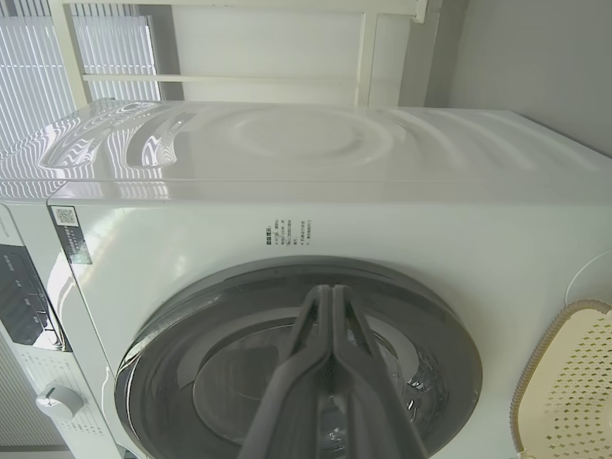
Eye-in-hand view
Pixel [72, 244] appears at a camera distance of 0.380 metres.
The camera sees pixel [141, 75] at a depth of 1.245 metres.
Pixel [438, 265] appears at a camera distance of 0.422 metres.
The camera depth at pixel [605, 394] is 0.520 metres.
